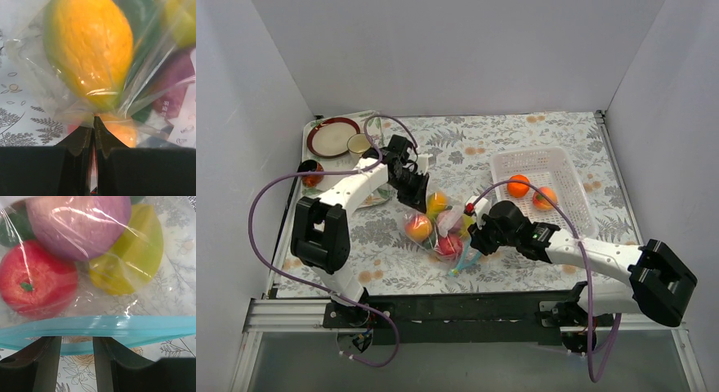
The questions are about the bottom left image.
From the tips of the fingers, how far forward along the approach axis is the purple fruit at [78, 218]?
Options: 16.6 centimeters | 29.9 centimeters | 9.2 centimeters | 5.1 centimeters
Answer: 5.1 centimeters
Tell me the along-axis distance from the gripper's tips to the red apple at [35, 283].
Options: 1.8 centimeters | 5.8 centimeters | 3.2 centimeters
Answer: 3.2 centimeters
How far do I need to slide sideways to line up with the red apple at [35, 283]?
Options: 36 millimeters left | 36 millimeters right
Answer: 36 millimeters left
